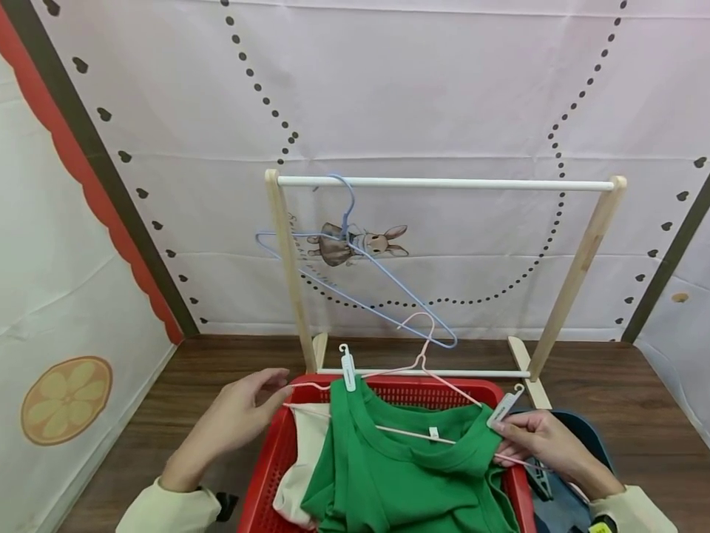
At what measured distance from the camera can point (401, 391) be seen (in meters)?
0.58

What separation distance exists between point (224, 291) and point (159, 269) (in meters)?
0.12

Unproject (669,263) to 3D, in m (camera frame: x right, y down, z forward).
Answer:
(0.571, -0.006, 0.580)

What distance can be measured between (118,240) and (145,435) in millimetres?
357

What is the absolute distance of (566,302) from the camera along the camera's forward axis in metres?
0.52

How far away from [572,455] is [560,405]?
0.771 ft

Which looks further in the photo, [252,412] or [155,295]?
[155,295]

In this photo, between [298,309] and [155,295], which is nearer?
[298,309]

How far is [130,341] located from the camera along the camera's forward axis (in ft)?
2.25

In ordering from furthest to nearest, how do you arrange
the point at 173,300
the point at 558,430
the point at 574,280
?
the point at 173,300 > the point at 574,280 > the point at 558,430

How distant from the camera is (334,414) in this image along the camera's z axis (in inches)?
20.15

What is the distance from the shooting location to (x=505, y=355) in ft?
2.38

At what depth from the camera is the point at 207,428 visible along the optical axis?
419mm

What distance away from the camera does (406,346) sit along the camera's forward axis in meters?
0.78

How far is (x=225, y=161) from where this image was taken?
564 millimetres

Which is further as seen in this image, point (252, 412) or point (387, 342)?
point (387, 342)

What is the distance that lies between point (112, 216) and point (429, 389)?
59.2cm

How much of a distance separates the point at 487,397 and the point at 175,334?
63.4cm

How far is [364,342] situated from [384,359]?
74 millimetres

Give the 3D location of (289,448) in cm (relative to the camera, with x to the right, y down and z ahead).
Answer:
(-9.0, 29.0, 53.5)

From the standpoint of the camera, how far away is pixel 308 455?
0.52 metres

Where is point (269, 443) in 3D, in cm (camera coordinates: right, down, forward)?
(-11.5, 27.2, 52.2)

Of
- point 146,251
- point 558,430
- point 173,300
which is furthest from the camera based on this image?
point 173,300
